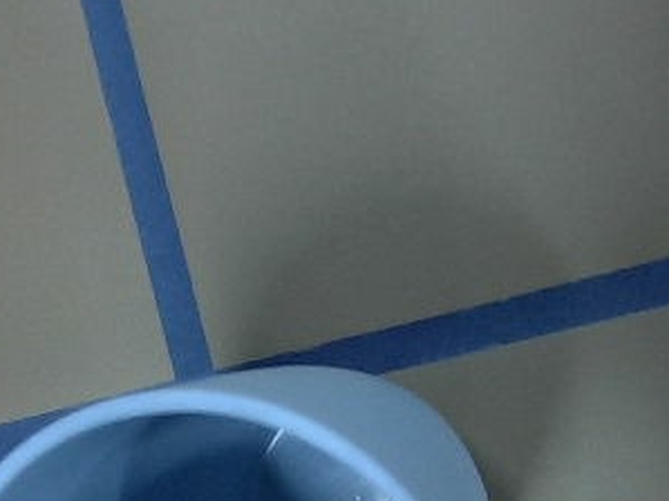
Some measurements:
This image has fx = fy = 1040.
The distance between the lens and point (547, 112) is 8.7 inches.
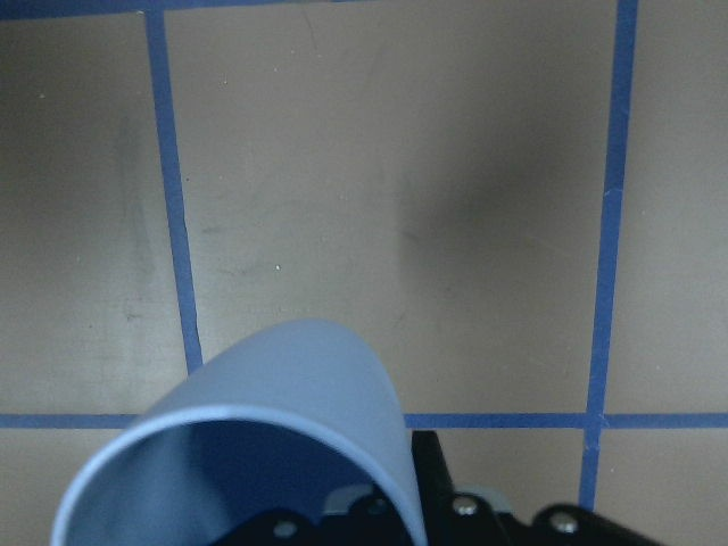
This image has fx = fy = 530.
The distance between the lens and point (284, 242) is 11.6 inches.
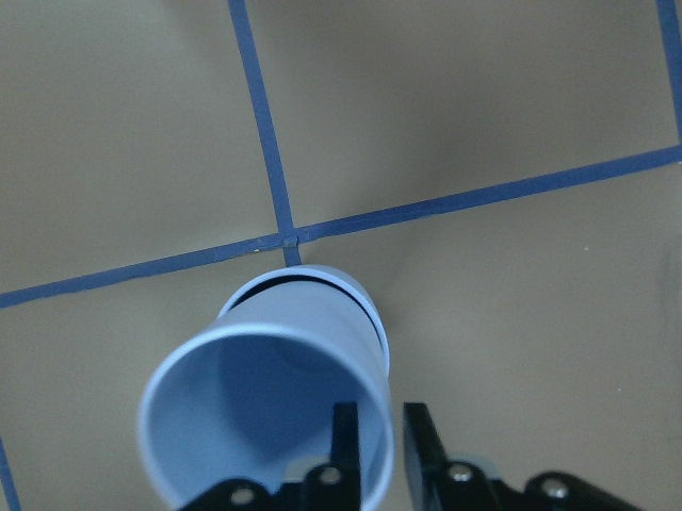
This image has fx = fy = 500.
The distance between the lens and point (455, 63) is 11.5 inches.
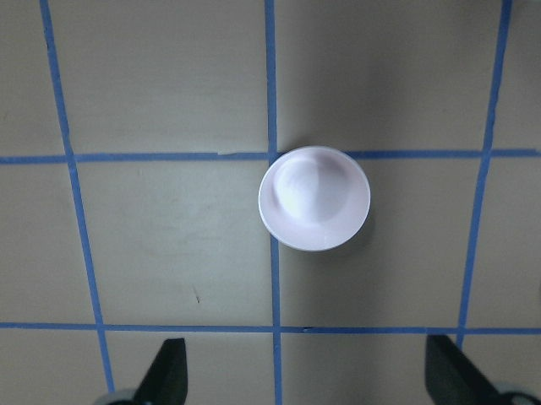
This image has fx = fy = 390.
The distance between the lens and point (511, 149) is 17.2 inches.
